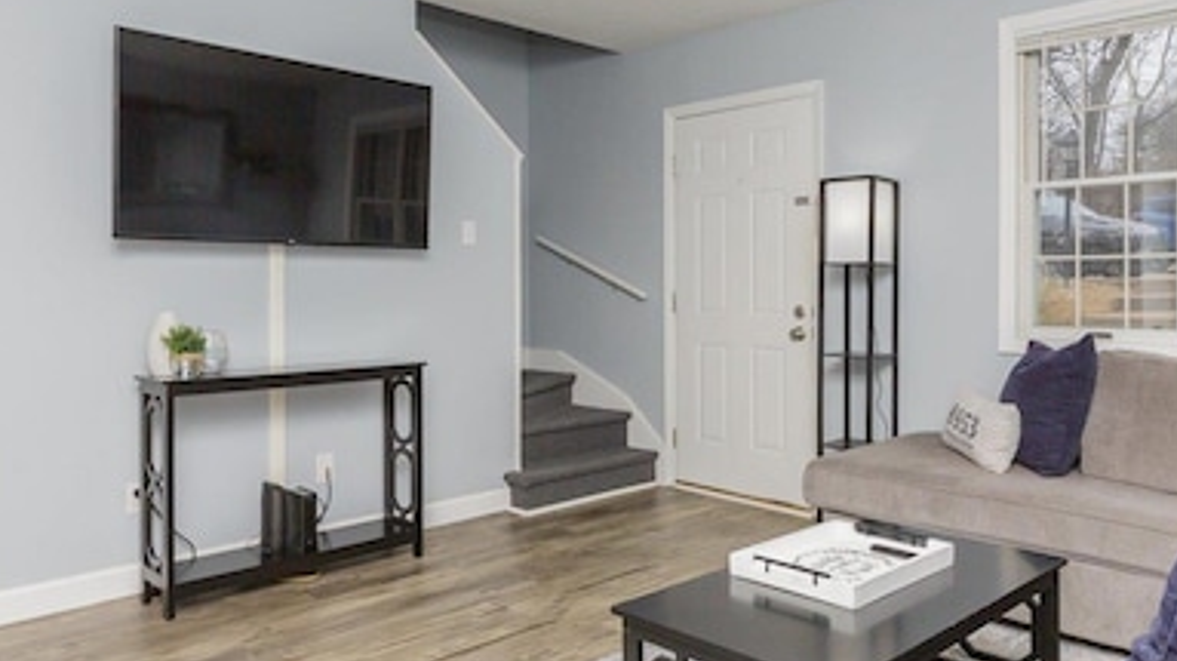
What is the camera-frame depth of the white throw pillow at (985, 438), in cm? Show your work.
Edges: (940, 427), (1018, 449)
Real size across the line of sight ≈ 28.3 cm
Size in pixels = √((1018 − 940)² + (449 − 427)²) = 81 px
Focal length ≈ 940 px
Distance from the camera = focal length × real size ÷ size in pixels = 940 × 28.3 ÷ 81 = 328.4 cm
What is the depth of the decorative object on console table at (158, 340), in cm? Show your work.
Edges: (164, 310), (158, 378)
Real size across the line of sight ≈ 24.2 cm
Size in pixels = √((164 − 158)² + (378 − 310)²) = 68 px
Distance from the camera = focal length × real size ÷ size in pixels = 940 × 24.2 ÷ 68 = 334.5 cm
